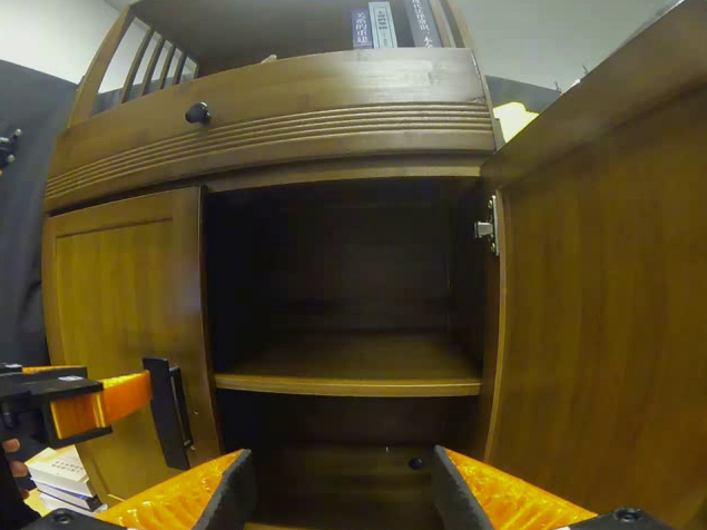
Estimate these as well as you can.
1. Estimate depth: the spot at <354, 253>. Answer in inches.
28.0
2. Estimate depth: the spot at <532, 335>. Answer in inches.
8.4
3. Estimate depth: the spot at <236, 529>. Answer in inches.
3.6
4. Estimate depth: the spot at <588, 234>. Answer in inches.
5.8
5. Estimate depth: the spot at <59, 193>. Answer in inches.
13.2
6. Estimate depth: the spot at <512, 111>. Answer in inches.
43.8
